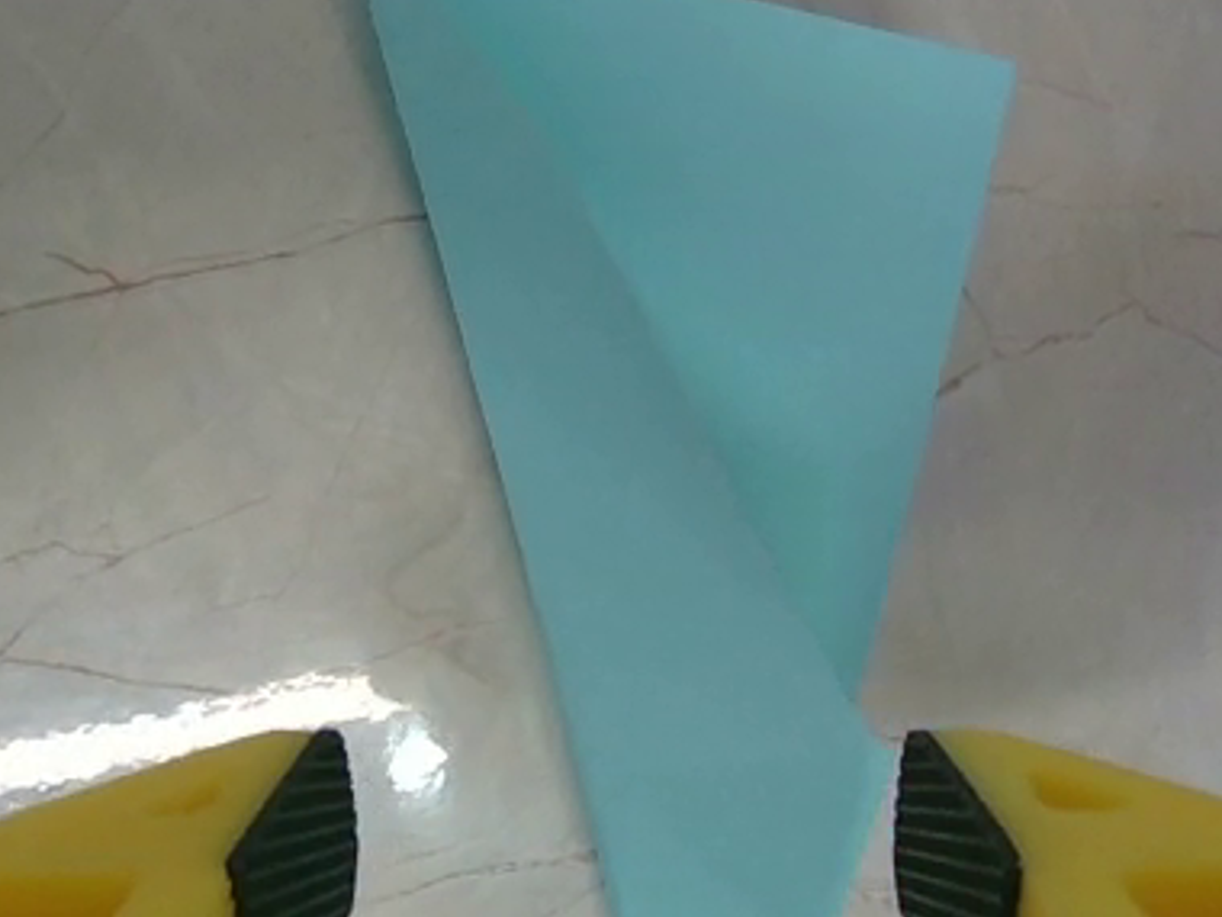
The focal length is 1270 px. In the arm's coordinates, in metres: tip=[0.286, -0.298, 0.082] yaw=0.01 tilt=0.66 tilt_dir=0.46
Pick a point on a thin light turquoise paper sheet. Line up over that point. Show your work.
Thin light turquoise paper sheet: pixel (705, 201)
Where the gripper would land: (300, 543)
Error right in the picture ≈ 0.056 m
Error up in the picture ≈ 0.035 m
Picture right, in the arm's axes = (cos(yaw), sin(yaw)) = (cos(0.01), sin(0.01)) = (1.000, 0.010)
Picture up, in the arm's axes = (-sin(yaw), cos(yaw)) = (-0.010, 1.000)
Move = error right * picture right + error up * picture up = 0.056 * (1.000, 0.010) + 0.035 * (-0.010, 1.000) = (0.056, 0.036) m
Target = tip + move = (0.286, -0.298) + (0.056, 0.036) = (0.342, -0.262) m
Distance to move = sqrt(0.056^2 + 0.036^2) = 0.067 m
Lined up before moving (within 0.02 m)? 0.067 >= 0.02, so no
